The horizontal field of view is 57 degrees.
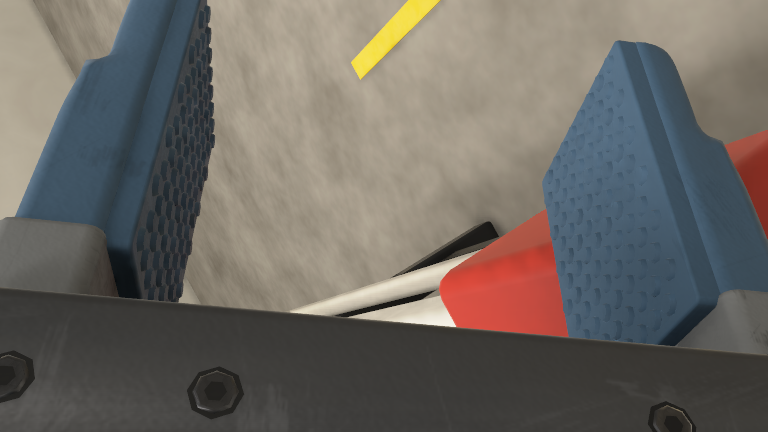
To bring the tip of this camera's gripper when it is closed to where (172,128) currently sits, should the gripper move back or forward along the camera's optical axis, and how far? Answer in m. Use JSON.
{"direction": "back", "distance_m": 0.037}

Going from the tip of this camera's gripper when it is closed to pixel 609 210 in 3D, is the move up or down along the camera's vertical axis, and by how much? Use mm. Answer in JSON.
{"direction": "down", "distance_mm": 21}

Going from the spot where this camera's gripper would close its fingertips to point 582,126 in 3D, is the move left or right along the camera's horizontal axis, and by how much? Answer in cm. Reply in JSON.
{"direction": "right", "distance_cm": 3.4}

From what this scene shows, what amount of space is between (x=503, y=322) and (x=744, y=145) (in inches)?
2.58

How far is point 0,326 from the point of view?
2.47 inches

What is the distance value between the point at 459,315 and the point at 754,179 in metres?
0.08

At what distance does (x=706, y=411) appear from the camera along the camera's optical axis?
0.07m

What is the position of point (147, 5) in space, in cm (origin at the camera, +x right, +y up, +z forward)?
(-3.5, 3.1, 10.3)

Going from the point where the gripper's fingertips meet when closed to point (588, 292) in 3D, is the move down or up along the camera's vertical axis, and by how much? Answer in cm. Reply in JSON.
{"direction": "down", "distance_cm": 3.5}

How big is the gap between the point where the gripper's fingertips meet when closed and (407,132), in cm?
161.3

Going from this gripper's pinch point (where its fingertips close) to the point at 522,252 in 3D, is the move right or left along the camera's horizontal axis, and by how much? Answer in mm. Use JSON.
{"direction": "right", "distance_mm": 29}

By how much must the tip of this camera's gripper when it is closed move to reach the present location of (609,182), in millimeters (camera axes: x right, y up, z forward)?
(34, -17, -14)

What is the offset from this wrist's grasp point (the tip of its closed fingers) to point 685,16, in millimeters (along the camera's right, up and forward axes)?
(438, 269, 896)

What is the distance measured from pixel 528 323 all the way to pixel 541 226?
2.9 centimetres

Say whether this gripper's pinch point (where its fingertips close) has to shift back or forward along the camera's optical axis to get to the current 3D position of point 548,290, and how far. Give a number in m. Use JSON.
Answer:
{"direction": "forward", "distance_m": 0.021}

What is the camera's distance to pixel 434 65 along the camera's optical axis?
1.53m

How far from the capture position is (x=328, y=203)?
2272 millimetres

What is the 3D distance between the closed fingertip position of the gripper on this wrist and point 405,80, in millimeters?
1541

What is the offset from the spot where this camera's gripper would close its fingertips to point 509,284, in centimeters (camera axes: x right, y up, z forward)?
(2.6, -3.8, 3.1)

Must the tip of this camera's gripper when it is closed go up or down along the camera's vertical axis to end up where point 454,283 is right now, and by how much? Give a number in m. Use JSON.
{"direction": "down", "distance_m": 0.040}
